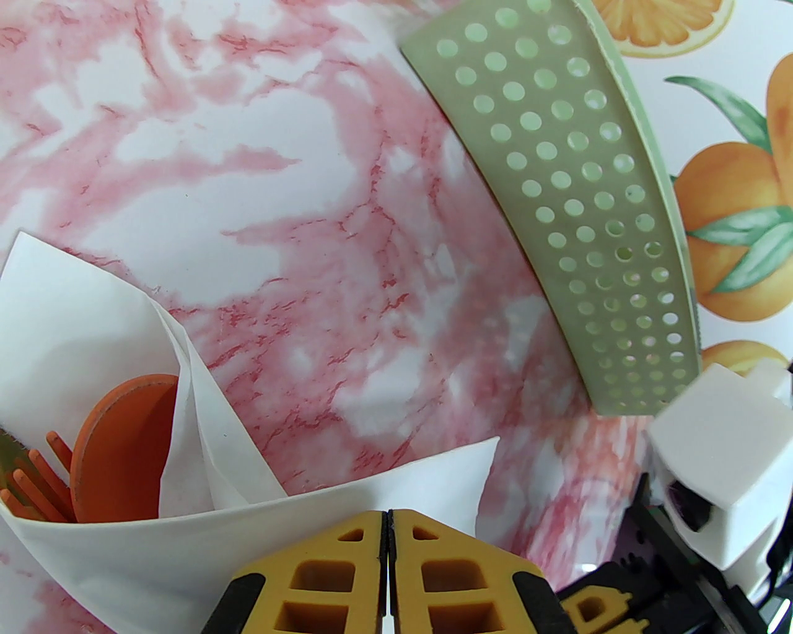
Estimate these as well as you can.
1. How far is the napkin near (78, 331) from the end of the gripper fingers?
7.6 centimetres
